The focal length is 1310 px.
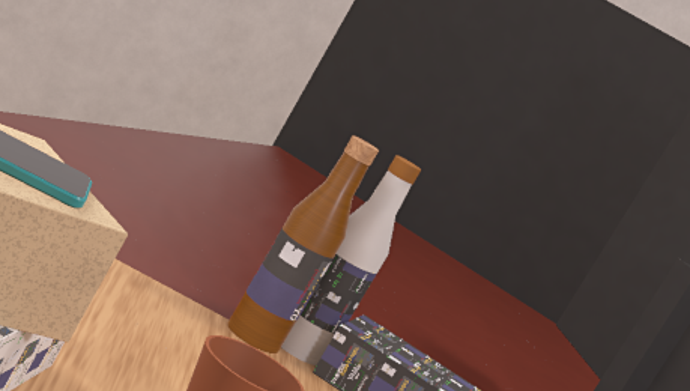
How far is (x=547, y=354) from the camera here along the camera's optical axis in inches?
83.19

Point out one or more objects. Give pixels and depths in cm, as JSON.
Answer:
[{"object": "bottle", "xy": [352, 265], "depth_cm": 134.0}, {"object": "box", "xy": [405, 387], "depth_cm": 131.4}]

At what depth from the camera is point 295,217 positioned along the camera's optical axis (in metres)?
1.304

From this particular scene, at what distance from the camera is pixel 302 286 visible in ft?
4.287

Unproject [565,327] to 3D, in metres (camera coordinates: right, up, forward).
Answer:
(0.284, -0.169, 1.681)

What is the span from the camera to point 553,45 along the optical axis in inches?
95.73

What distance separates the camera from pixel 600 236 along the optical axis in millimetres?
2402

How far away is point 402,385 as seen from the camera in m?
1.315

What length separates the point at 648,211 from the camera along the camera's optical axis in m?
1.629

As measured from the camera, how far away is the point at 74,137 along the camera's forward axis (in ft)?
5.696

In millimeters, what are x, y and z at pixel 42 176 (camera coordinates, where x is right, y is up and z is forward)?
(-195, 12, 846)
